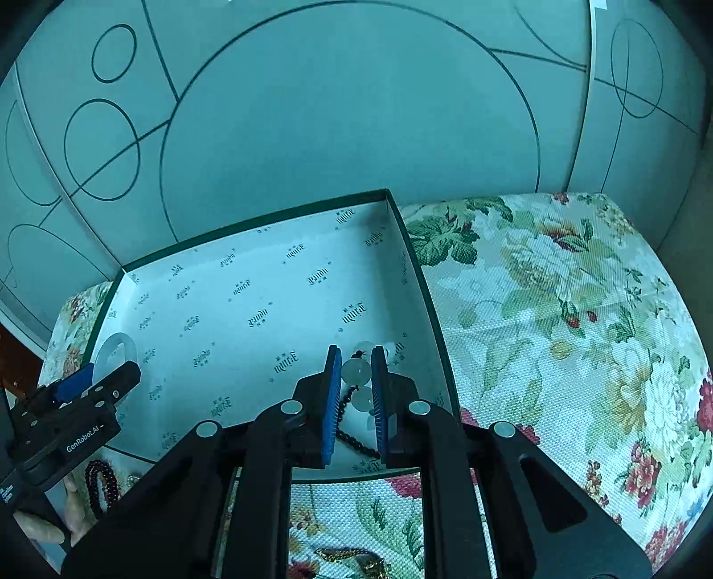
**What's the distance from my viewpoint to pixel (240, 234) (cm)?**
24.3 cm

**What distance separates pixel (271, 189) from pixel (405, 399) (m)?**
0.271 m

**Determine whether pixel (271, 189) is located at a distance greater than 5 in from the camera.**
yes

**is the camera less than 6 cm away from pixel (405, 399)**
no

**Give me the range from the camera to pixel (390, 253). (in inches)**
8.9 in

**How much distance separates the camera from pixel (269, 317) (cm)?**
20.6 cm

